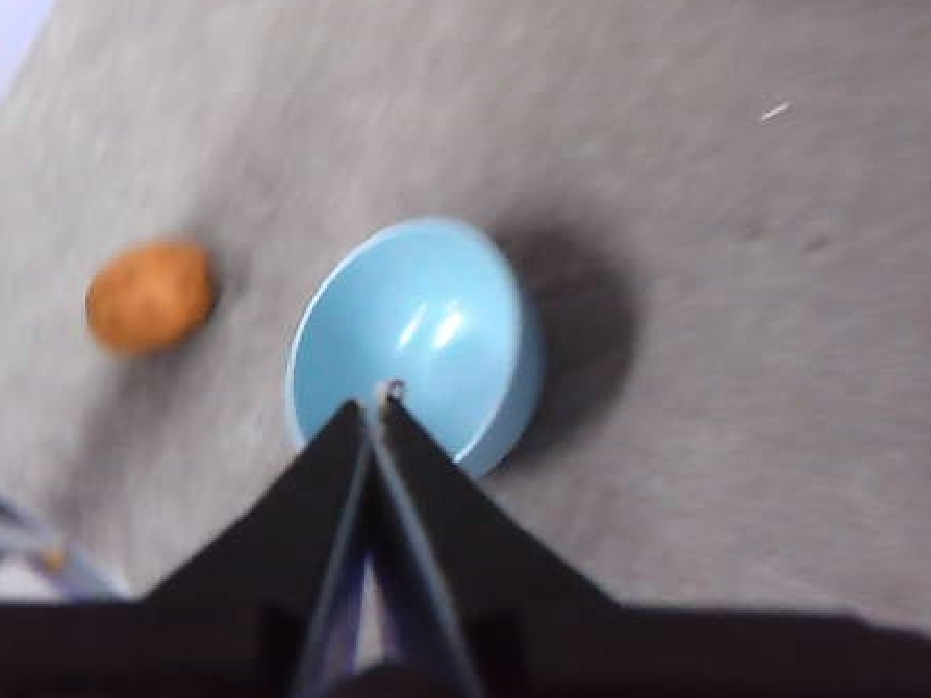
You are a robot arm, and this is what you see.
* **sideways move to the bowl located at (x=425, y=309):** 2 cm to the right.
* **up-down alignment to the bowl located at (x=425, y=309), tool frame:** 12 cm down.
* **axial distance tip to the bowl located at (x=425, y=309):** 28 cm.
